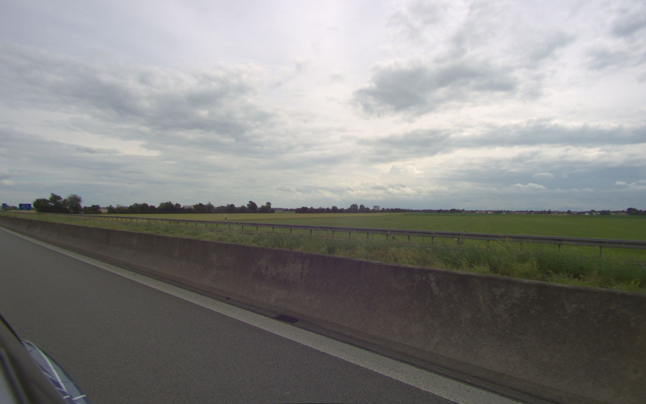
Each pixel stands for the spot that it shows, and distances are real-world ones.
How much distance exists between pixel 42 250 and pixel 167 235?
23.5 ft

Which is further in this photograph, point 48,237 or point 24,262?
point 48,237

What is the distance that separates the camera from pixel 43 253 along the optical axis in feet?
37.0

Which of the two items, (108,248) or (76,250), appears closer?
(108,248)

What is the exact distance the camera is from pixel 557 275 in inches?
122

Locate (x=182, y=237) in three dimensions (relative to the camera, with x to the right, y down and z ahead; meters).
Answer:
(-3.27, 0.86, 8.10)

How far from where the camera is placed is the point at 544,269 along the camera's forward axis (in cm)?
331

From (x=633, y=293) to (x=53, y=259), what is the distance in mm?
12608

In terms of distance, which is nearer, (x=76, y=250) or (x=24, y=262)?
(x=24, y=262)

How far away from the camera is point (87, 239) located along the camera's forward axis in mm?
11420

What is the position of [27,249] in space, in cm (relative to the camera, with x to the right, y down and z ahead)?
(-1084, 176, 1251)

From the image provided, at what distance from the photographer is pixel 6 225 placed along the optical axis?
87.2 ft

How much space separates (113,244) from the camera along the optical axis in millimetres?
9702

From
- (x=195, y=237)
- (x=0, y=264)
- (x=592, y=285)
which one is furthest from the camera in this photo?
(x=0, y=264)

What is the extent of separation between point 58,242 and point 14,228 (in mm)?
13566

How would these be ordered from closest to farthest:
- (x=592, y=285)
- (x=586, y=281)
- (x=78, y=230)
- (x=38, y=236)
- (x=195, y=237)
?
(x=592, y=285) < (x=586, y=281) < (x=195, y=237) < (x=78, y=230) < (x=38, y=236)

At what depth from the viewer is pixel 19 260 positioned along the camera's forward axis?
9.85 meters

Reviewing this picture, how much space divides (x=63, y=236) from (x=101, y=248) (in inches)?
215

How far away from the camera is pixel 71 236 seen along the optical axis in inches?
514

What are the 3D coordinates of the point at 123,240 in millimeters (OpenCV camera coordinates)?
(-5339, 1057, 9206)

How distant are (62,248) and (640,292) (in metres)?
15.4

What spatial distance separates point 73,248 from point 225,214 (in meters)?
17.8

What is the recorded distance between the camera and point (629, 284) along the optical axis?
2.78m
